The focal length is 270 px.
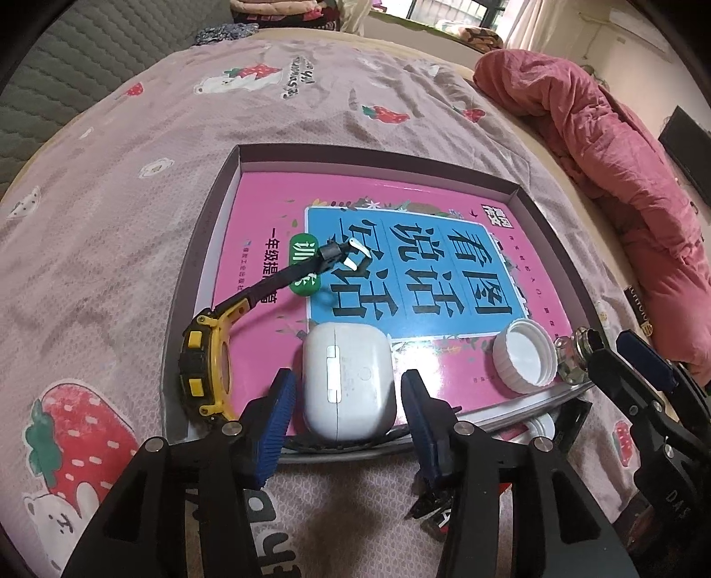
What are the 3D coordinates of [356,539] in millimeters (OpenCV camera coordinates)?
(3, 125, 106)

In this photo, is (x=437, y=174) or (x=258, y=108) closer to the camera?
(x=437, y=174)

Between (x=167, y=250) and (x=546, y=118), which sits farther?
(x=546, y=118)

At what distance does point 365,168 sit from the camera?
0.230m

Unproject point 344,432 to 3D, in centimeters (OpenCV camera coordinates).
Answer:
(-0.3, 5.3, 10.6)

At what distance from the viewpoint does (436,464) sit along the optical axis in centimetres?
6.7

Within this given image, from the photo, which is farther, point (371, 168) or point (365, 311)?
point (371, 168)

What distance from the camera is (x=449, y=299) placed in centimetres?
18.0

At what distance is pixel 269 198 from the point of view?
20.0cm

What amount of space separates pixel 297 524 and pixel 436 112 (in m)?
0.561

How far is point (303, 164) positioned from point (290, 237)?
0.084 metres

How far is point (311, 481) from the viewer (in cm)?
11.7

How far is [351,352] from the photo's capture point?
126 millimetres

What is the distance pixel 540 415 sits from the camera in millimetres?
129

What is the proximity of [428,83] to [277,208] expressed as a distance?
1.851ft

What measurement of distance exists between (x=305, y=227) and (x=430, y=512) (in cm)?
20.4

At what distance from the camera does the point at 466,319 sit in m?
0.175

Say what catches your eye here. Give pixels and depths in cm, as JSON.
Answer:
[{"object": "pink book", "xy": [400, 231], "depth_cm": 20.5}, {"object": "shallow tray", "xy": [200, 249], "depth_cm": 14.2}, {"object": "yellow-and-black watch", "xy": [207, 360], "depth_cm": 9.5}, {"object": "white earbud case", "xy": [349, 383], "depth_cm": 11.7}]
